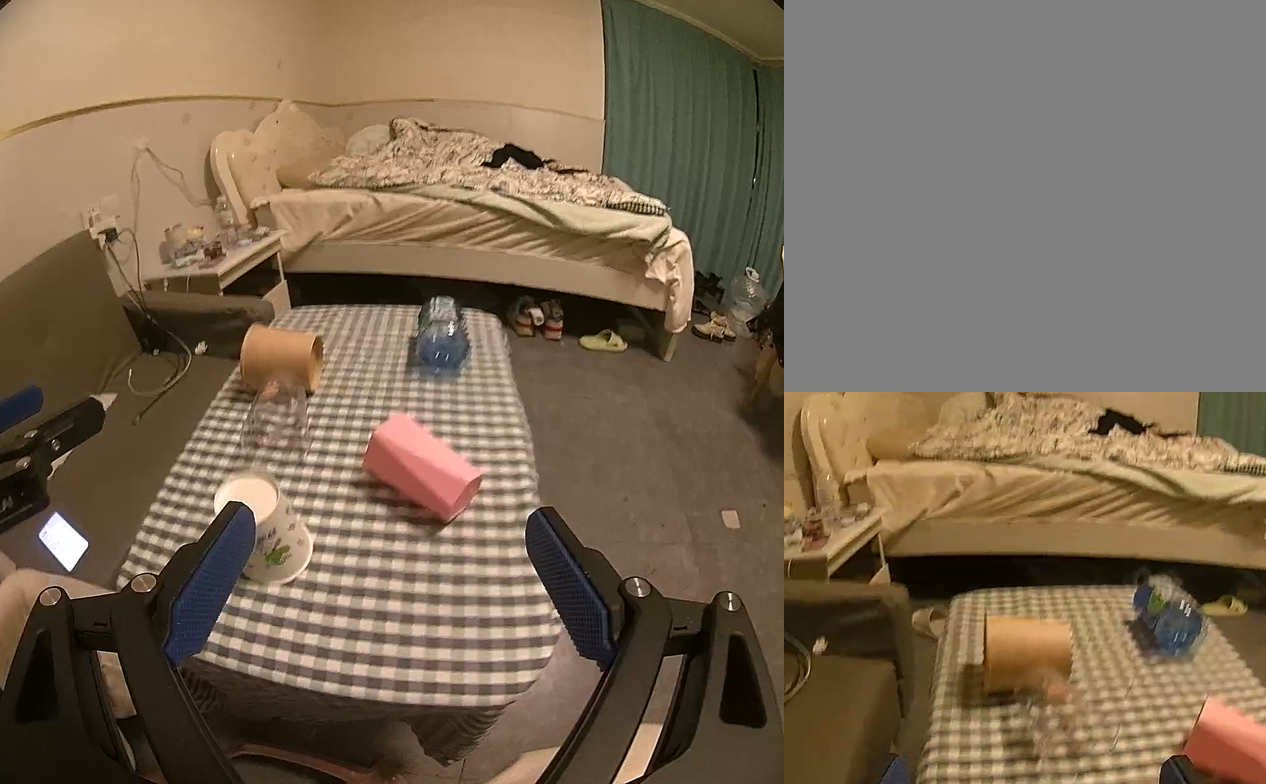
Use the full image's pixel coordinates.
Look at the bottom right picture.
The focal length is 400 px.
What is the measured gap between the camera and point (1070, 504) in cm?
149.4

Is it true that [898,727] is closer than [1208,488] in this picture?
Yes

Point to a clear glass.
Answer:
(1054, 723)

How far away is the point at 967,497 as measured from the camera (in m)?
1.500

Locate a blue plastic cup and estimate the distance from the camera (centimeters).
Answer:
(1167, 619), 48.0 centimeters

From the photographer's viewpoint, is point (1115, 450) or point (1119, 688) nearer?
point (1119, 688)

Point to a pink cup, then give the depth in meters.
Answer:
(1236, 753), 0.286 meters

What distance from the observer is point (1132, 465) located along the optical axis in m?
1.463

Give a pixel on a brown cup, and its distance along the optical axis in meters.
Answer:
[1026,655], 0.389 meters

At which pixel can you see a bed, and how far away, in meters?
(1079,497), 1.479 meters

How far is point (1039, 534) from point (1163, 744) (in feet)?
4.020

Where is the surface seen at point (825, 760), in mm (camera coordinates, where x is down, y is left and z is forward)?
(278, 342, 567)

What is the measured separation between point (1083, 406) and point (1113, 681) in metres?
1.884

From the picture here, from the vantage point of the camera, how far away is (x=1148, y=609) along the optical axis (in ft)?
1.684

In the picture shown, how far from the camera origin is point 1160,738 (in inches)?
14.25

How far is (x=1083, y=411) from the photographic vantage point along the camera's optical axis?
6.342 feet

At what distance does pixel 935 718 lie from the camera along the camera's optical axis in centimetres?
38.6

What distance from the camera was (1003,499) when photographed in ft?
4.912

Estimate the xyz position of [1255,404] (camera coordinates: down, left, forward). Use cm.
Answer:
(-156.1, -180.2, 258.8)

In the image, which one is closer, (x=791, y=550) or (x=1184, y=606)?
(x=1184, y=606)

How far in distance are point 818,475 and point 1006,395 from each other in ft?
3.381

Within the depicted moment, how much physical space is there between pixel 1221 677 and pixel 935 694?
1.139 feet
